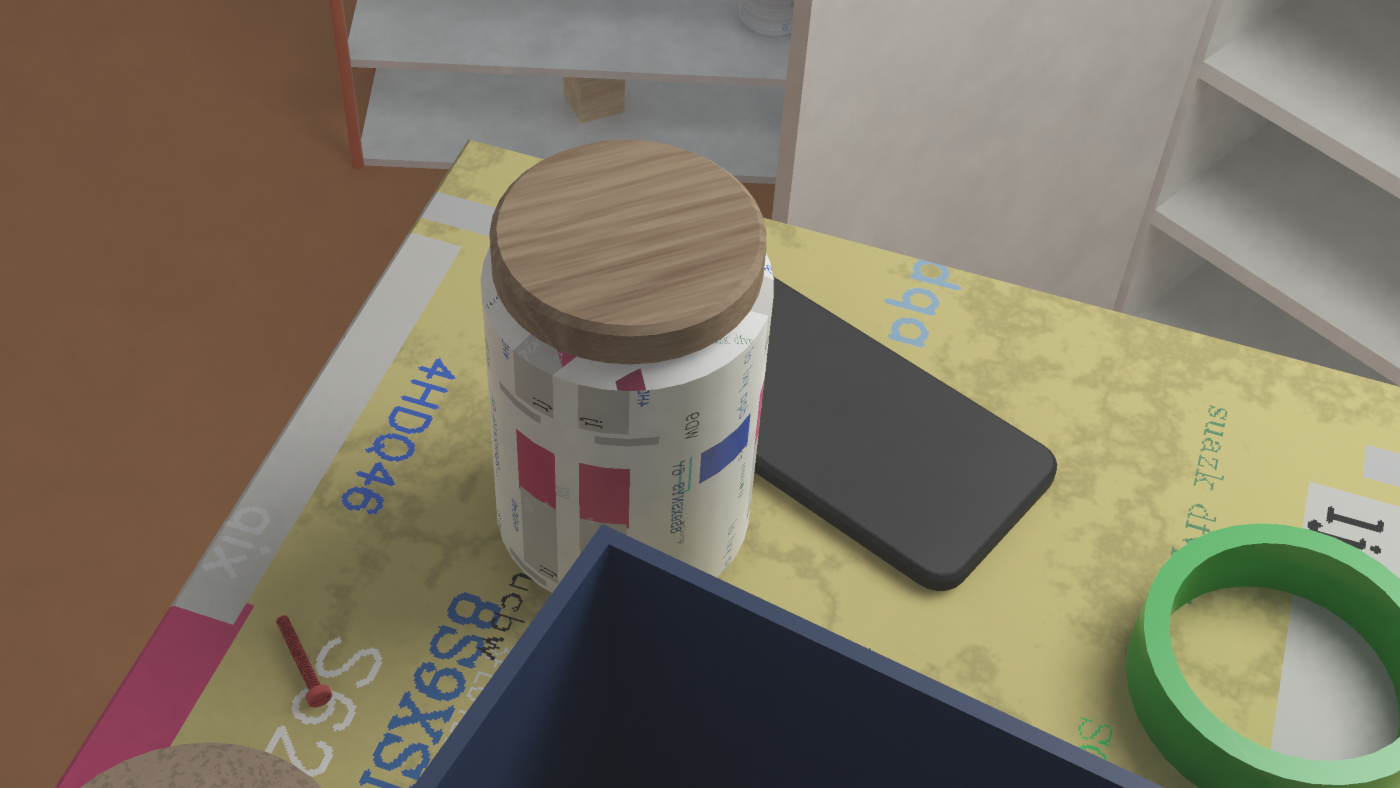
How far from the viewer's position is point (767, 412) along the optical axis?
1.992 feet

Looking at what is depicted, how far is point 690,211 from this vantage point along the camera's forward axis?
0.492m

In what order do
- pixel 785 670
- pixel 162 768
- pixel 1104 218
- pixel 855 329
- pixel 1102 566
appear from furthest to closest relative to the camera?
pixel 1104 218, pixel 855 329, pixel 1102 566, pixel 162 768, pixel 785 670

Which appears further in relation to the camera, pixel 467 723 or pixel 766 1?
pixel 766 1

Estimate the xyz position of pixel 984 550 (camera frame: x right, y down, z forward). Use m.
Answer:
(0.091, 0.050, 0.576)

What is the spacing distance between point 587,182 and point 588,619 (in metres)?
0.127

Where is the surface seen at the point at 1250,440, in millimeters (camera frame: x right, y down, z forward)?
(190, 16, 619)

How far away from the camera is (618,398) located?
47.8 cm

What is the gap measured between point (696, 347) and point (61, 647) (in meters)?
1.258

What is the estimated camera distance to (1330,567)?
1.845ft

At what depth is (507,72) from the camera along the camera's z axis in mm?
1887

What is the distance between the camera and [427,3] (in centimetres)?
194.3

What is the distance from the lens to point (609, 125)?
2.037 metres

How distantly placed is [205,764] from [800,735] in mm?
182

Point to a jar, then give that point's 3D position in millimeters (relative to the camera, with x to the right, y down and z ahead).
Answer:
(625, 354), at (-19, -10, 470)

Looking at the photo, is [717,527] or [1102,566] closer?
[717,527]

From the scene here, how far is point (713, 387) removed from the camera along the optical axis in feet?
1.598

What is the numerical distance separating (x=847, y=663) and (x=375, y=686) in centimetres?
18.3
